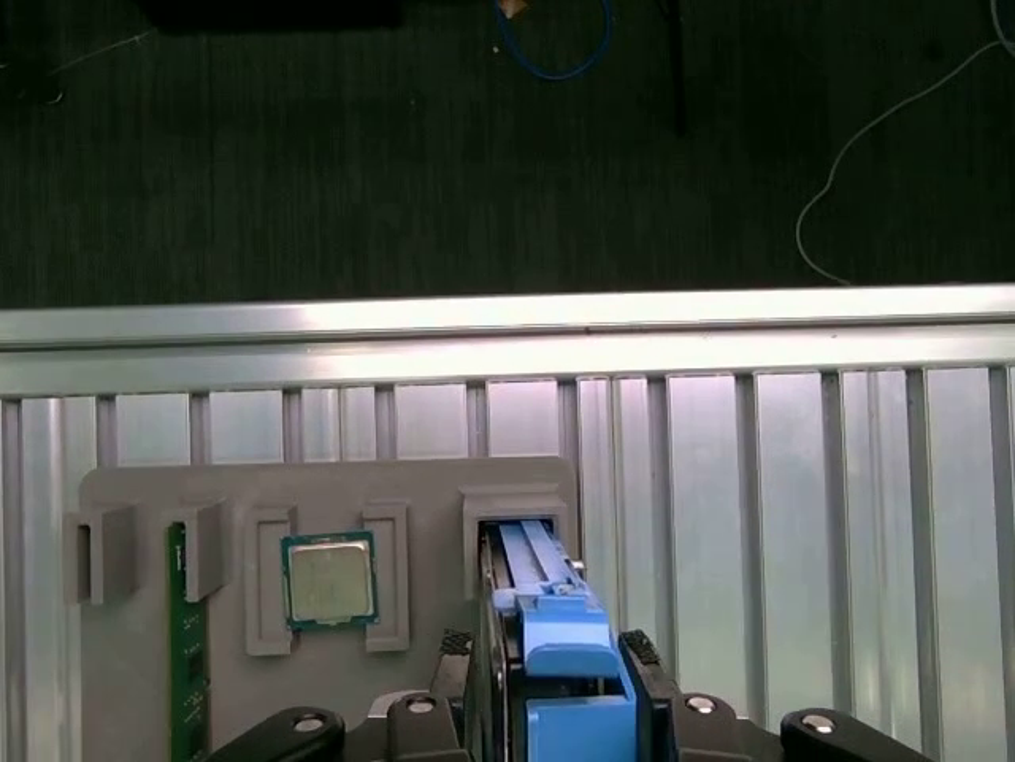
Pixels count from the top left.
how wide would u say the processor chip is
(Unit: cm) 3.6 centimeters
